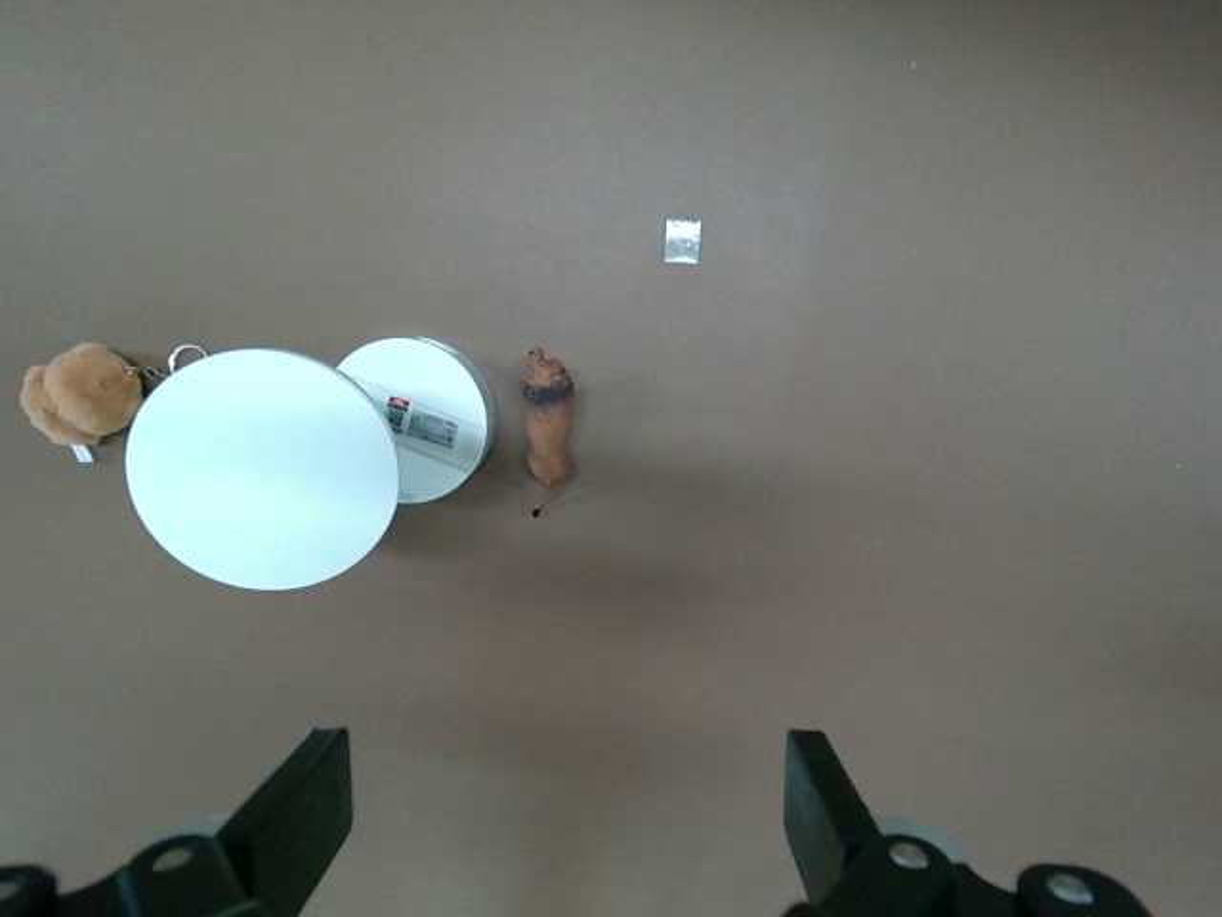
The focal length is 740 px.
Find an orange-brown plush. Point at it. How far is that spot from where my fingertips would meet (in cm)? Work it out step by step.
Where the fingertips would meet: at (570, 746), depth ≈ 16.4 cm
Orange-brown plush: at (83, 396), depth ≈ 50.8 cm
Ahead = object depth - fingertip depth = 50.8 - 16.4 = 34.4 cm
Right of the fingertips ≈ -35.9 cm
Down from the fingertips ≈ -11.1 cm
Straight-line distance = sqrt(ahead^2 + right^2 + down^2) = sqrt(34.4^2 + (-35.9)^2 + (-11.1)^2) = 50.9 cm
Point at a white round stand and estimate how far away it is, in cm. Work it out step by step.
Position in the image: (260, 457)
Edge pixels: (126, 469), (398, 469)
Apparent span = 398 - 126 = 272 px
Physical span ≈ 11.7 cm
Depth = focal length * physical span / apparent span = 740 * 11.7 / 272 = 31.8 cm
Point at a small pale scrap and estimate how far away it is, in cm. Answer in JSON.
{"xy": [680, 230], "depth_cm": 52.5}
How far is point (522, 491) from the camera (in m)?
0.565
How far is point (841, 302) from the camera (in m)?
0.535
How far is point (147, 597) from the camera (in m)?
0.583
